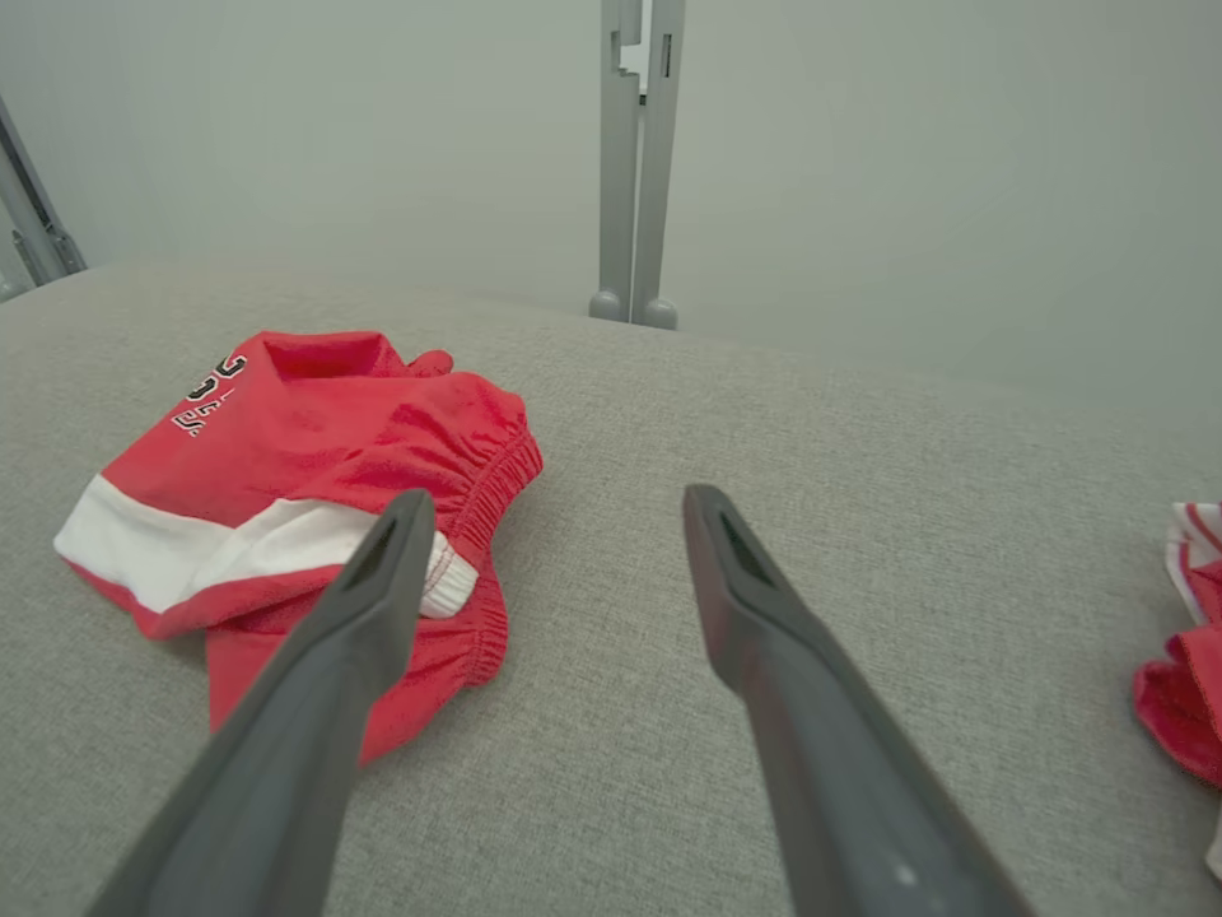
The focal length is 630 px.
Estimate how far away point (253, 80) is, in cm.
78.3
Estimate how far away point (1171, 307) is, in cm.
54.5
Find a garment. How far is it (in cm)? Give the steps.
Location: (261, 454)
Opposite edges: (208, 649), (502, 391)
Apparent size = √((502 - 208)² + (649 - 391)²) = 391 px
Physical size ≈ 13.6 cm
Distance = focal length · physical size / apparent size = 630 · 13.6 / 391 = 21.9 cm
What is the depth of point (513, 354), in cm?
40.4
